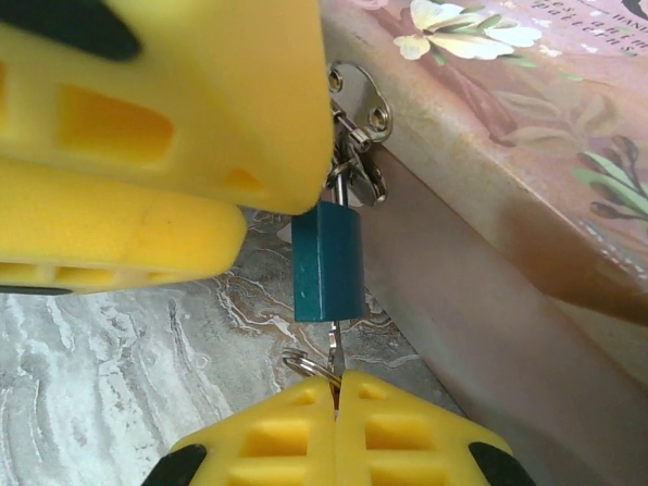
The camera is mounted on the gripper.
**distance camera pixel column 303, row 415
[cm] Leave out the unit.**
7.4

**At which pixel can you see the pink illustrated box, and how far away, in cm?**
column 547, row 128, 7.0 cm

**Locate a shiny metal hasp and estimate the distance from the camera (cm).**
column 362, row 96, 9.1 cm

